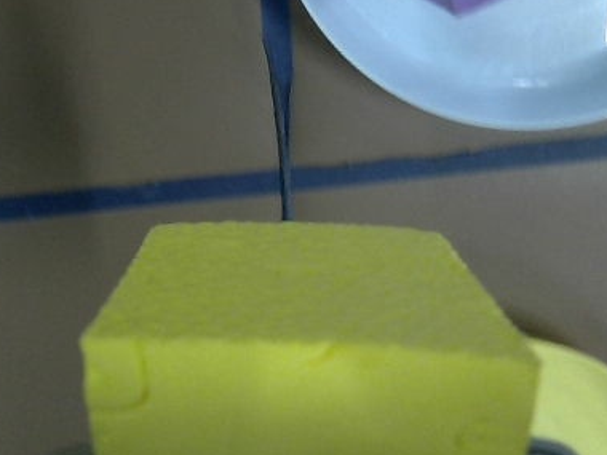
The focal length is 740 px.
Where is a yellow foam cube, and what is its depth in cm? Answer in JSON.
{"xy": [310, 372], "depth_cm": 10.4}
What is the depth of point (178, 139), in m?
0.27
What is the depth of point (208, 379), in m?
0.10
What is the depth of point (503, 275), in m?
0.30
